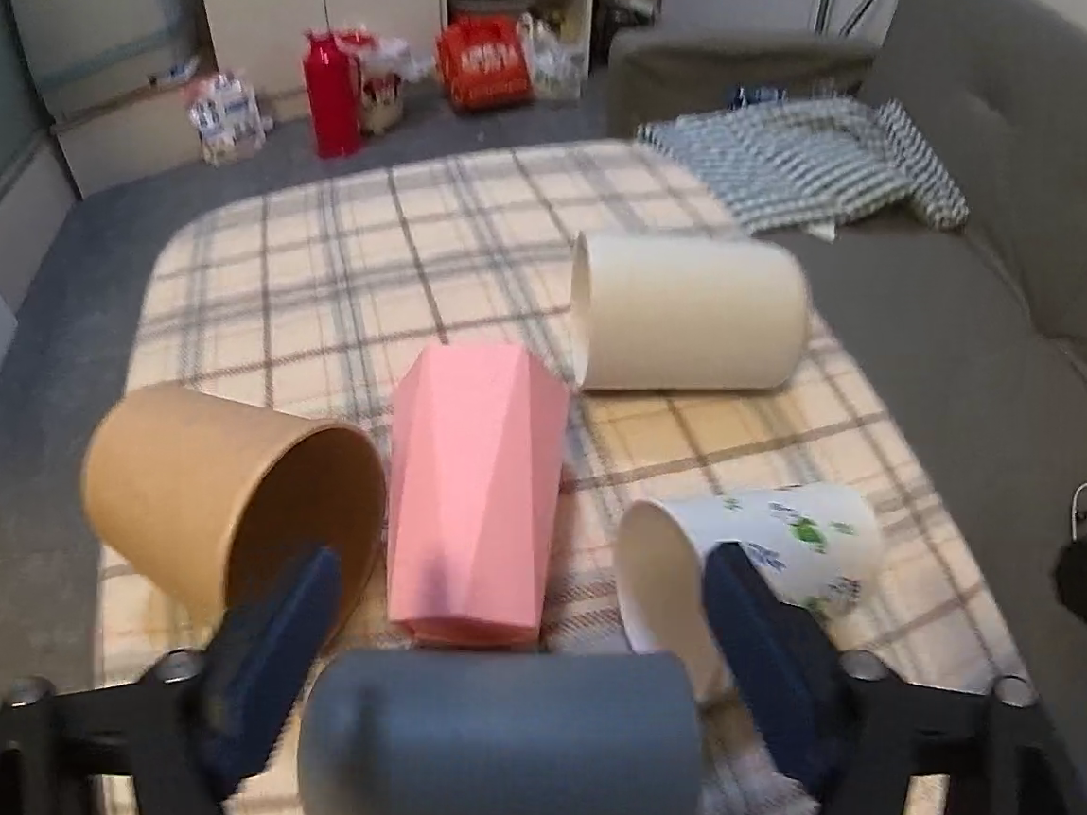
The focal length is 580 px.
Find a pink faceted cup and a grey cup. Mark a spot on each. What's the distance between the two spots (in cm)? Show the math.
Pink faceted cup: pixel (477, 478), depth ≈ 18.1 cm
Grey cup: pixel (503, 761), depth ≈ 11.7 cm
Gap in the image plane ≈ 6.1 cm
Depth gap = 18.1 - 11.7 = 6.4 cm
Straight-line distance = √(gap in the image plane² + depth gap²) = √(6.1² + 6.4²) = 8.8 cm
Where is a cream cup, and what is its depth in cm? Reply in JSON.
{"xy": [692, 320], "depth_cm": 22.8}
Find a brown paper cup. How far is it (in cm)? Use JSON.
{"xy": [227, 505], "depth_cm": 14.2}
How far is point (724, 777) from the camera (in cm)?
16.7
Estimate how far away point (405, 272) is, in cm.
32.7
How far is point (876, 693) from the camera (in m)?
0.06
